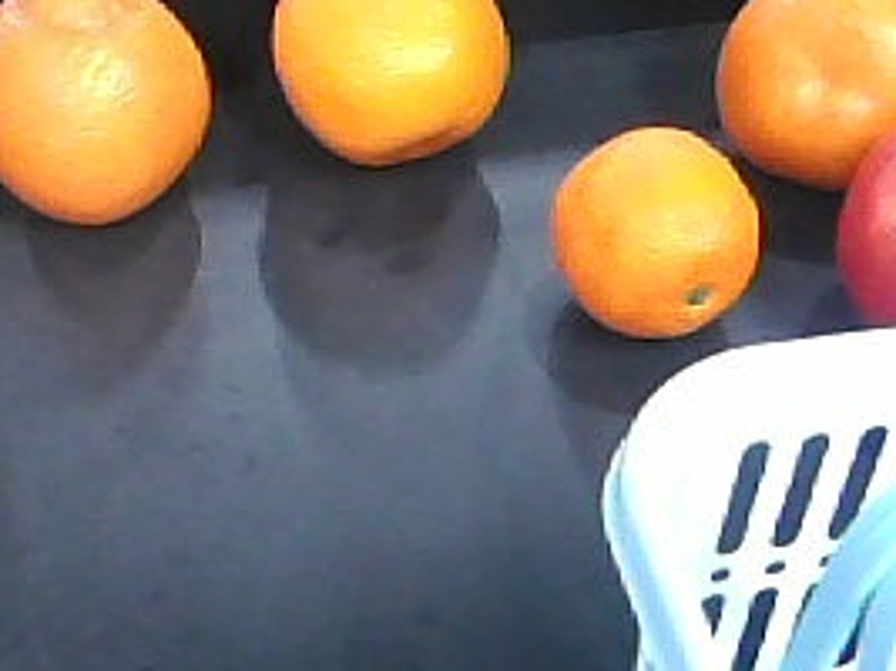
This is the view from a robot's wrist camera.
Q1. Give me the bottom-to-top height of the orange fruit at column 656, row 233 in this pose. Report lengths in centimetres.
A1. 6.9

